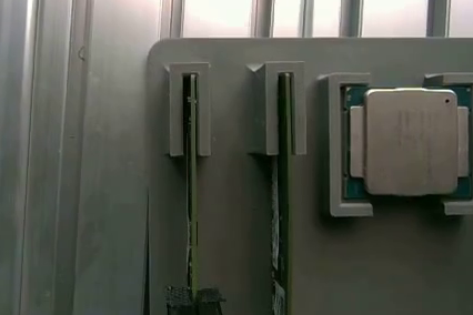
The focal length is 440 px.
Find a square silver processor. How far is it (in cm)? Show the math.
Position in the image: (411, 158)
Edge pixels: (411, 89), (411, 195)
Size in pixels = 195 - 89 = 106 px
True size ~ 4.2 cm
Distance = focal length * true size / size in pixels = 440 * 4.2 / 106 = 17.4 cm
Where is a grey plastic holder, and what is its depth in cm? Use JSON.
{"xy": [265, 72], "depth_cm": 16.5}
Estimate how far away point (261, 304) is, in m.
0.182
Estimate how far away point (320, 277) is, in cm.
18.4
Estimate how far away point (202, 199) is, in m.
0.182
